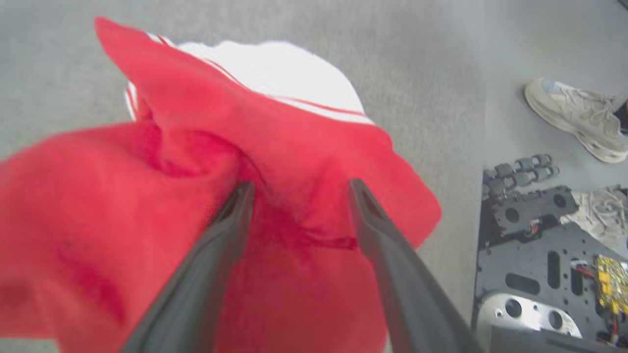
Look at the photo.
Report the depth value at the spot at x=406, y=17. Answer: roughly 21.1 centimetres
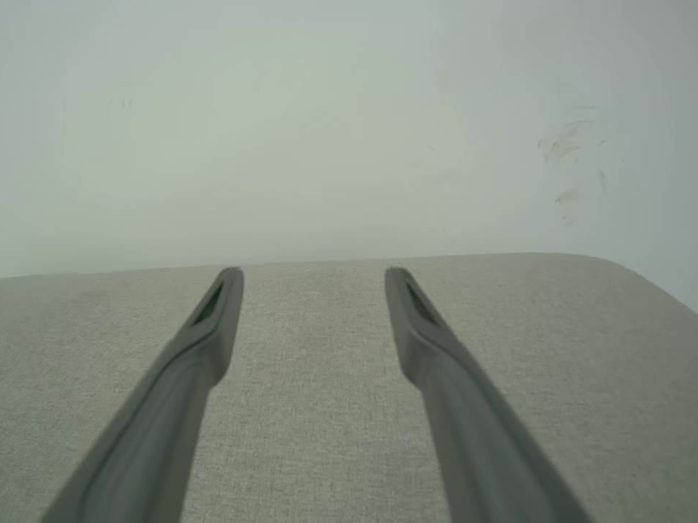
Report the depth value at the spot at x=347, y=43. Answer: roughly 54.4 centimetres
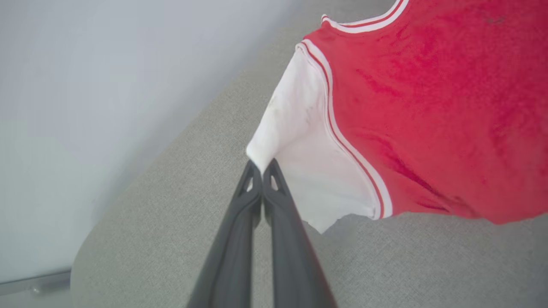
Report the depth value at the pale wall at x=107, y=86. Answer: roughly 38.3 centimetres
